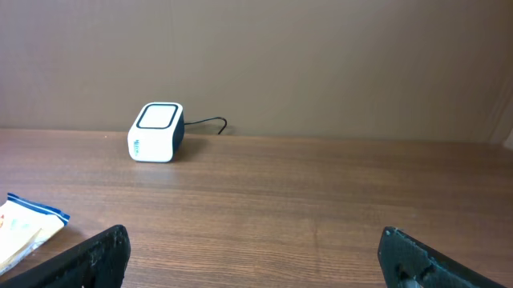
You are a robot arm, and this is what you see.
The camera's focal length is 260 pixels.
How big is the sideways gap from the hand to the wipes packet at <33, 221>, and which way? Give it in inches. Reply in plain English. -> Lining my fingers up with the wipes packet at <33, 221> takes a sideways move of 10.6 inches left.
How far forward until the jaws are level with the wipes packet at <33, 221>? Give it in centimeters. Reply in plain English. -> In the gripper's forward direction, the gap from the tips to the wipes packet at <33, 221> measures 17.2 centimeters.
